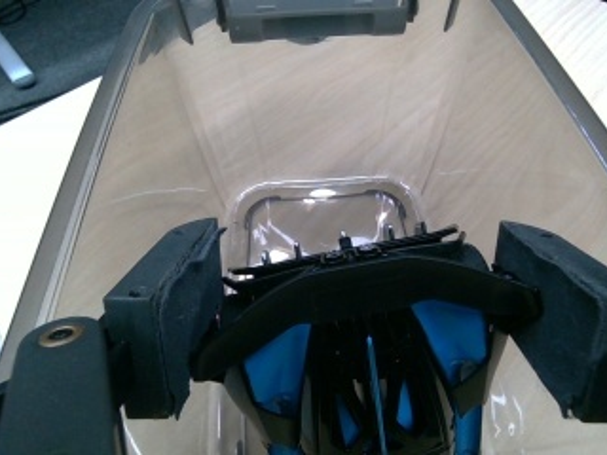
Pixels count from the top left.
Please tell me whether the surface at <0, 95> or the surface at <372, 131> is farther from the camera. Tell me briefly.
The surface at <0, 95> is further away.
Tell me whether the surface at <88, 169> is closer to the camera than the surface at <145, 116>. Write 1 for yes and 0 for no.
1
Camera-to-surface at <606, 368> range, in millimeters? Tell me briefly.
It's 67 mm away.
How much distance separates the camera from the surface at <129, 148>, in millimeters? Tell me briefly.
Somewhere near 149 mm.
